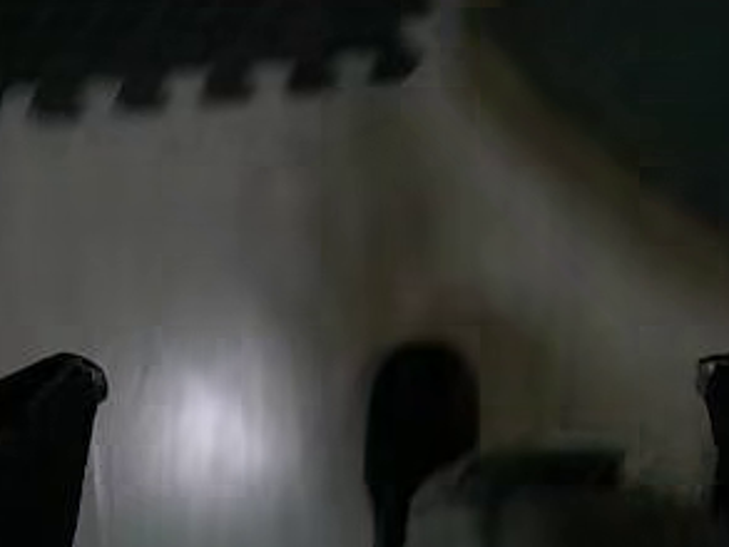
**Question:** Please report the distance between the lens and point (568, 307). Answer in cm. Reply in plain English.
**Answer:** Point (568, 307) is at a depth of 66 centimetres.

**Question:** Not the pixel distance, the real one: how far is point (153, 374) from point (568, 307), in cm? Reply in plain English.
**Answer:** A string stretched from point (153, 374) to point (568, 307) would measure 27 centimetres.

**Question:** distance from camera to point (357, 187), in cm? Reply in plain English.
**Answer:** Along the camera's viewing axis, point (357, 187) is 65 centimetres out.

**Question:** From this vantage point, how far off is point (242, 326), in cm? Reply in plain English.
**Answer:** Seen from the camera, point (242, 326) lies at a depth of 65 centimetres.

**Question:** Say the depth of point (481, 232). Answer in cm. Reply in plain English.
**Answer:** The depth of point (481, 232) is 65 centimetres.

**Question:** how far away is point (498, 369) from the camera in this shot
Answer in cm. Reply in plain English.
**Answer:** The image puts point (498, 369) at a depth of 66 centimetres.

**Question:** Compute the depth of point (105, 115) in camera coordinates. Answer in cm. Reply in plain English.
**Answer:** Relative to the camera, point (105, 115) sits at a depth of 65 centimetres.

